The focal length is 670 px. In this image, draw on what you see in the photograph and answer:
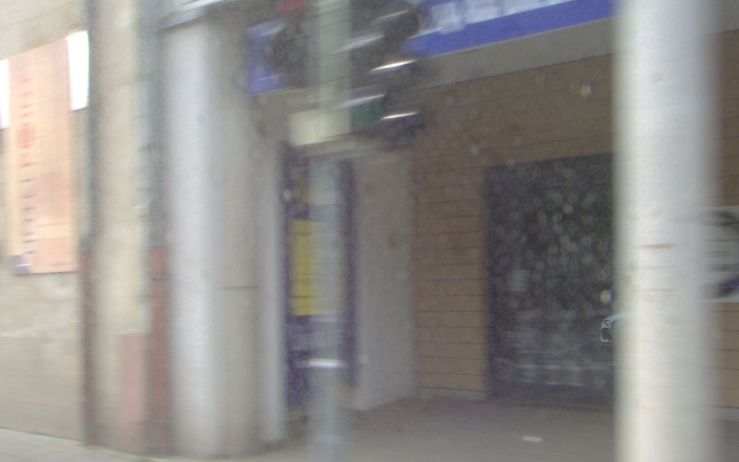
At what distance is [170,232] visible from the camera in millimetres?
6153

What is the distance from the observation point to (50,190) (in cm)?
671

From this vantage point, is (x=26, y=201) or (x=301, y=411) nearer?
(x=26, y=201)

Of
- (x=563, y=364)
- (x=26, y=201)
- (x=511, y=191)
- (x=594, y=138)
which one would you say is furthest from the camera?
(x=511, y=191)

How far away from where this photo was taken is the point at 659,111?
4342mm

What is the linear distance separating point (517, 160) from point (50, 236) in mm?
5533

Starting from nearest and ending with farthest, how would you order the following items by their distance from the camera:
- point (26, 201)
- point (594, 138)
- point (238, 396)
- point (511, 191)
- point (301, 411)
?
point (238, 396)
point (26, 201)
point (301, 411)
point (594, 138)
point (511, 191)

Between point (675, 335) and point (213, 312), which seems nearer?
point (675, 335)

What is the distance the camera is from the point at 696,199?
13.9ft

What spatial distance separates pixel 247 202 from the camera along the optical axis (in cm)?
612

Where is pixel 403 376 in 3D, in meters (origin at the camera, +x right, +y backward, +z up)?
(0.45, -8.91, -1.89)

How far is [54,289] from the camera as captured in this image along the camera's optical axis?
21.8ft

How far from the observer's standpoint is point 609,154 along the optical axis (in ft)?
26.8

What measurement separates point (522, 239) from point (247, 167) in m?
7.36

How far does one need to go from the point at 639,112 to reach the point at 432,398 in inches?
212

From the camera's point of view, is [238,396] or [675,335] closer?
[675,335]

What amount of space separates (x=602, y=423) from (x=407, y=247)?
3.34 meters

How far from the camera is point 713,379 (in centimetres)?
419

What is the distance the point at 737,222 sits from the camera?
7.39 metres

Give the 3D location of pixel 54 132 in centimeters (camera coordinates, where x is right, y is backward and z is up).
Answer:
(-316, -669, 95)

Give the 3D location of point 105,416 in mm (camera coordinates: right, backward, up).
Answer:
(-2513, -6139, -1693)

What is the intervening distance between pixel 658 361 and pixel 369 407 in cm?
469

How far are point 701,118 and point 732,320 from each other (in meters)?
3.95
